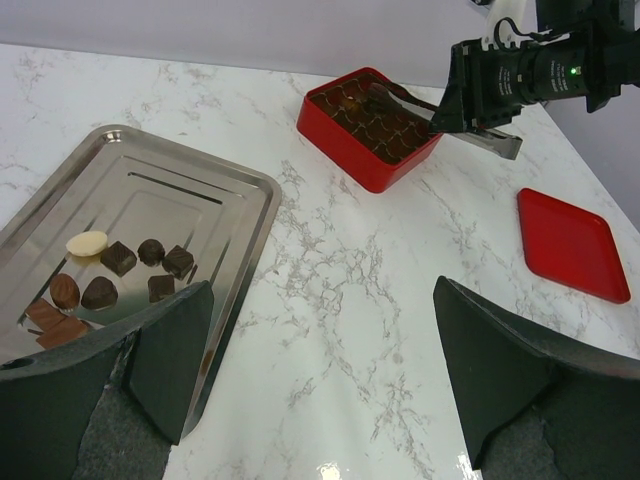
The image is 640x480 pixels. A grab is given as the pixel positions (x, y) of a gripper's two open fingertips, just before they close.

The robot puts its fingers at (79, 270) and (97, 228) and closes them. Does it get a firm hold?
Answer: Yes

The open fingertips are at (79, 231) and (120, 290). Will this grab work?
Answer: No

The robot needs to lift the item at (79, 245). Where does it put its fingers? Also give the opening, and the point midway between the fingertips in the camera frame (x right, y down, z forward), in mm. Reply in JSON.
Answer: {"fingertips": [[90, 270], [116, 234]], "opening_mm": 51, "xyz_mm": [-243, 11, 427]}

